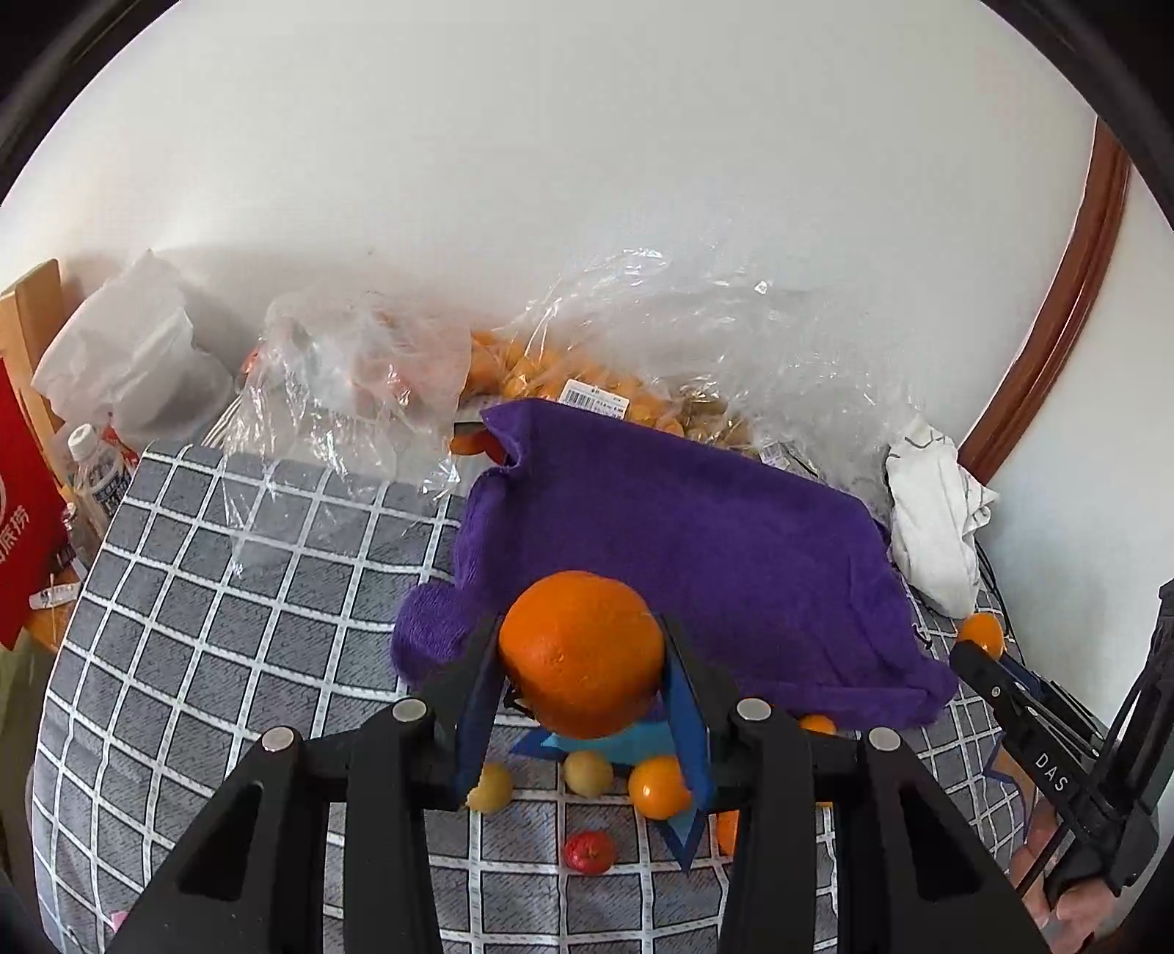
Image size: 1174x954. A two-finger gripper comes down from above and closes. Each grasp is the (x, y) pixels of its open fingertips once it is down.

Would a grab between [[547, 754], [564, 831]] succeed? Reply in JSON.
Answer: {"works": false, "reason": "slips"}

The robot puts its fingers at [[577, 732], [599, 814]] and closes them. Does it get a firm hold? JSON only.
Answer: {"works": true}

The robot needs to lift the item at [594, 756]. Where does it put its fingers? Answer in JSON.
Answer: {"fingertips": [[561, 735], [610, 812]]}

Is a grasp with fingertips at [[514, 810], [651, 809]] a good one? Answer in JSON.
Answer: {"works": false, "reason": "misses"}

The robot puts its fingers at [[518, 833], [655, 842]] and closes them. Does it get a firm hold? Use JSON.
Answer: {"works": true}

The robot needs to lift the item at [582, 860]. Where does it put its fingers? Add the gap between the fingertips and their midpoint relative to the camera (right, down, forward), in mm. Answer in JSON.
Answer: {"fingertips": [[540, 852], [632, 851]], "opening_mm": 45, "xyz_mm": [4, 160, 167]}

